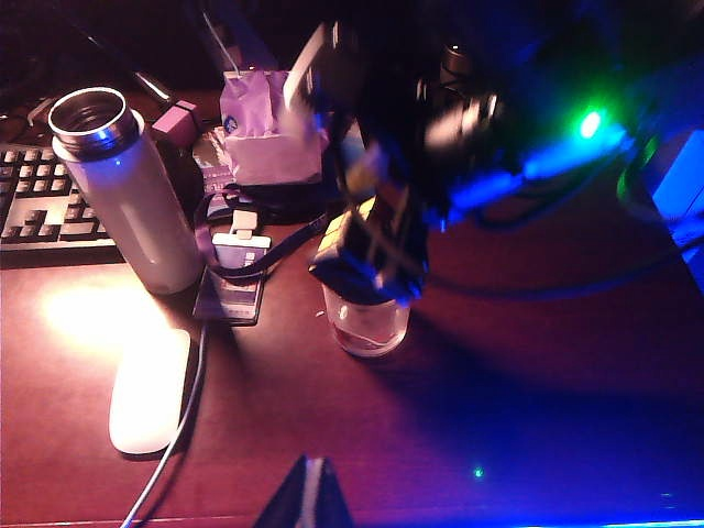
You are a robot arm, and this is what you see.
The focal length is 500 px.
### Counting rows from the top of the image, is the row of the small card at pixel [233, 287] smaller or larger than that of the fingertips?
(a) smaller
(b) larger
a

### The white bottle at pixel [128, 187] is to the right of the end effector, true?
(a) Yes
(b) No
b

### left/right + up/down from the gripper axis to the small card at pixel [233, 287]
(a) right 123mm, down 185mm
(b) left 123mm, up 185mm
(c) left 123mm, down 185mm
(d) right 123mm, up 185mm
c

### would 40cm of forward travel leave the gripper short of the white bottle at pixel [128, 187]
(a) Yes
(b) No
b

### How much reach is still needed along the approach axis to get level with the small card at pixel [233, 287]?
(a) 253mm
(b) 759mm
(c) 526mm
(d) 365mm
d

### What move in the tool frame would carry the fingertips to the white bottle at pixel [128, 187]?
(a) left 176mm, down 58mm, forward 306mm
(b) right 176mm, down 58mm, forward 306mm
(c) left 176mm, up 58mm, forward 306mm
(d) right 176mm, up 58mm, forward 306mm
a

